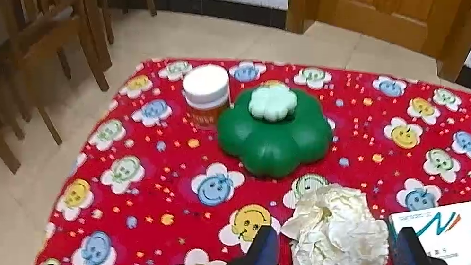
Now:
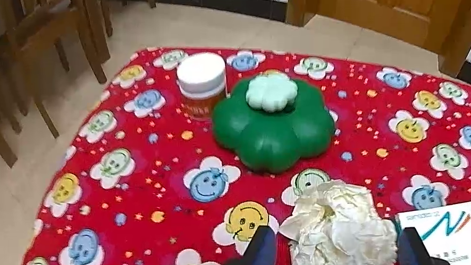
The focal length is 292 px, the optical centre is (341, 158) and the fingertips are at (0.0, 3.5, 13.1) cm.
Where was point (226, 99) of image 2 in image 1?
[229, 109]
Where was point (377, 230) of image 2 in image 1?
[370, 228]
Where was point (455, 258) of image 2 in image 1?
[446, 256]
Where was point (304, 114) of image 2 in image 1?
[304, 122]
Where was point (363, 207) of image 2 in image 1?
[358, 209]
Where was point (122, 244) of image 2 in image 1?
[134, 245]
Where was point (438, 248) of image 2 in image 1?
[429, 246]
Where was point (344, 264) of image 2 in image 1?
[341, 260]
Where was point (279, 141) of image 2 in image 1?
[280, 148]
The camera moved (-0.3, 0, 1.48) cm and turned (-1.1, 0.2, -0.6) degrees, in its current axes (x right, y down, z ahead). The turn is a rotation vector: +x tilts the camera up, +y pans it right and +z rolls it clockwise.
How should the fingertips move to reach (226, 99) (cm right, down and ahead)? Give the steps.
In image 1: (229, 109)
Lens distortion: small
With the camera's turn undone = (229, 109) rotated by (1.1, -0.2, 0.6) degrees = (228, 102)
Shift in y = 102 − 99 = 3 px, too small to triangulate
Estimated depth ≈ 21.0 cm
Right of the camera ≈ -8.9 cm
Down from the camera ≈ -4.6 cm
From the fingertips = (right, down, depth) − fingertips = (-8.9, -4.6, 21.0) − (0.0, 3.5, 13.1) = (-8.9, -8.1, 7.9) cm
Between the fingers? no
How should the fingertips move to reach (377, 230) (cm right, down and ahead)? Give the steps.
In image 1: (370, 228)
Lens distortion: small
With the camera's turn undone = (370, 228) rotated by (1.1, -0.2, 0.6) degrees = (368, 222)
Shift in x = 368 − 377 = -9 px, too small to triangulate
Estimated depth ≈ 13.6 cm
Right of the camera = (x − centre x) × depth ÷ focal length = (377 − 341) × 13.6 ÷ 292 = 1.7 cm
Down from the camera = (y − centre y) × depth ÷ focal length = (230 − 158) × 13.6 ÷ 292 = 3.4 cm
From the fingertips = (right, down, depth) − fingertips = (1.7, 3.4, 13.6) − (0.0, 3.5, 13.1) = (1.7, -0.1, 0.5) cm
Between the fingers? maybe
